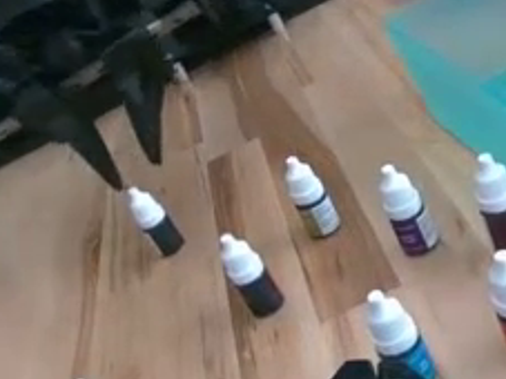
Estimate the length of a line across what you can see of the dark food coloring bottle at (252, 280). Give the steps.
True size ≈ 4.7 cm
Endpoints: (224, 235), (272, 312)
Size in the image = √((272 - 224)² + (312 - 235)²) = 91 px
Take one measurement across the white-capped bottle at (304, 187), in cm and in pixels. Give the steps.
True size ≈ 4.8 cm
Endpoints: (288, 157), (329, 234)
Size in the image = √((329 - 288)² + (234 - 157)²) = 87 px
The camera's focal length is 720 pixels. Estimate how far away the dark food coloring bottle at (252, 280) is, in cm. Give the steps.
Distance = focal length × true size / size in the image = 720 × 4.7 / 91 = 37.2 cm
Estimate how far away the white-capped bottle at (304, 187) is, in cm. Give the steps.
Distance = focal length × true size / size in the image = 720 × 4.8 / 87 = 39.7 cm
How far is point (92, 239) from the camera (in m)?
0.533
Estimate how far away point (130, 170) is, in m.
0.601
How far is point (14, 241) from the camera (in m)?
0.591
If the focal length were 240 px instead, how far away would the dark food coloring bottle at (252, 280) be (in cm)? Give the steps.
Distance = focal length × true size / size in the image = 240 × 4.7 / 91 = 12.4 cm
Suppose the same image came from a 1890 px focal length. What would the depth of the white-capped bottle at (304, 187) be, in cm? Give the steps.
Distance = focal length × true size / size in the image = 1890 × 4.8 / 87 = 104.3 cm
